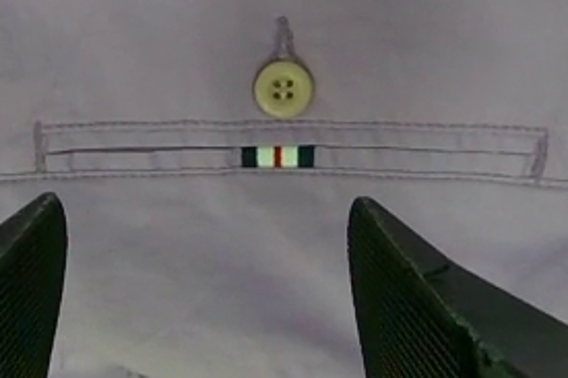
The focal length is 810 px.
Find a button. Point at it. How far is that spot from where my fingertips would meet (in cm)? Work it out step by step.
Where the fingertips would meet: pixel (202, 210), depth: about 14.9 cm
Button: pixel (286, 87), depth: about 21.3 cm
Ahead = object depth - fingertip depth = 21.3 - 14.9 = 6.4 cm
Right of the fingertips: about 2.1 cm
Down from the fingertips: about -2.5 cm
Distance = sqrt(ahead^2 + right^2 + down^2) = sqrt(6.4^2 + 2.1^2 + (-2.5)^2) = 7.2 cm
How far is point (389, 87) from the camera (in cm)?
20.6
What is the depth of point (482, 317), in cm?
8.9
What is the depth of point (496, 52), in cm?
19.6
